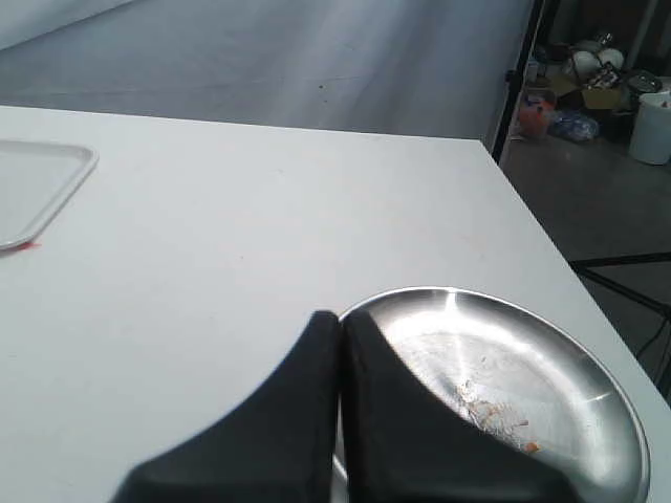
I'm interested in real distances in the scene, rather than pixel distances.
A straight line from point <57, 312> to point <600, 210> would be one hundred three inches long.
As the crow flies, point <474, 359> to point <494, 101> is forty-five inches.
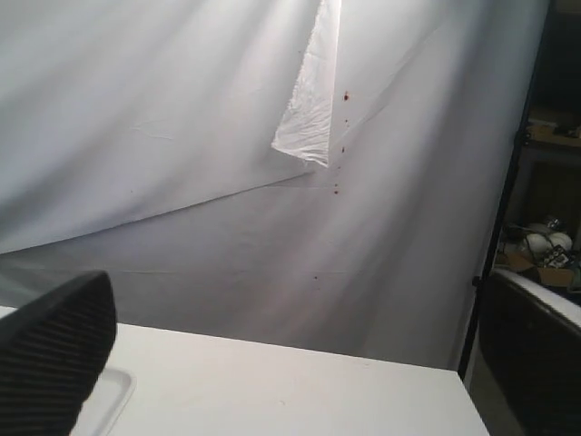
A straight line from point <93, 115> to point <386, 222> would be thirty-three inches long.
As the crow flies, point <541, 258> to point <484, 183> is one hundred twenty-one inches.
